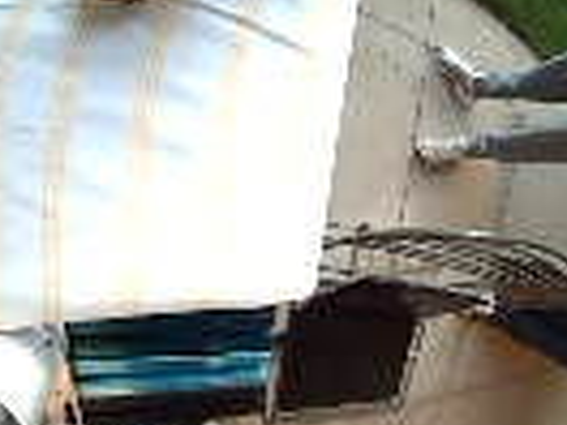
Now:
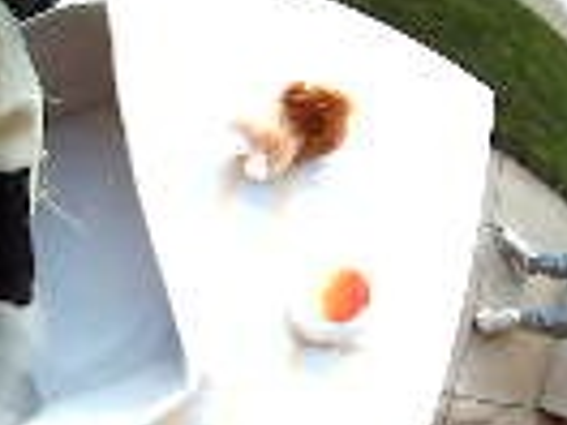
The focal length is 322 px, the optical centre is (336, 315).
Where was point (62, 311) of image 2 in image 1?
out of view
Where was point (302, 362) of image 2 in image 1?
[91, 52]
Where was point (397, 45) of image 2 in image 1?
out of view
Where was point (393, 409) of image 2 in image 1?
[261, 124]
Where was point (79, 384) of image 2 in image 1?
out of view
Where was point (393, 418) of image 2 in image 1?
[263, 139]
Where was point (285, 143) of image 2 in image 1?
out of view
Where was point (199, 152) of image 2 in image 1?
out of view
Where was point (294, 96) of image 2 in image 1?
out of view
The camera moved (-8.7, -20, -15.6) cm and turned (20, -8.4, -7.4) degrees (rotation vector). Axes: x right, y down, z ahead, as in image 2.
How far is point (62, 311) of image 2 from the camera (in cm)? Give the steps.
In image 1: out of view, so can't triangulate
Depth by eye ≈ 28.5 cm
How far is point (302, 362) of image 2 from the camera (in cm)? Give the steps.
In image 1: (91, 52)
Lens distortion: too large to triangulate
Depth by eye ≈ 38.9 cm
